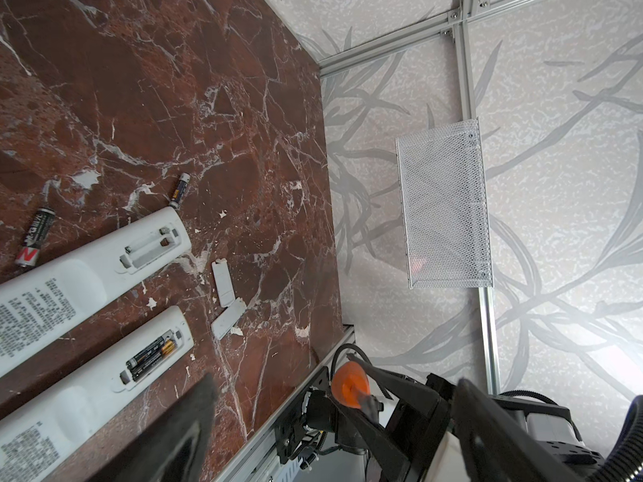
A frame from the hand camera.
- Judge whether the point at (44, 335) lies more than 0.09 metres away from the camera. Reply YES or NO.
= YES
- How far away from the viewer does the point at (299, 65) sit, in meters? Leave out the unit.
= 0.641
- Which of the point at (140, 235) and the point at (203, 217) is at the greater distance from the camera?
= point at (203, 217)
- What's the depth to the point at (39, 190), in meters? Leave out the unit.
= 0.221
- is the camera less than 0.4 metres away from the point at (385, 214)
Reply YES or NO.
= NO
- What distance is there between the point at (203, 217) and the point at (299, 65), in meters? Leave out the unit.
= 0.468
- What's the camera's distance to the point at (545, 388), in meters? Leave out the unit.
= 0.628
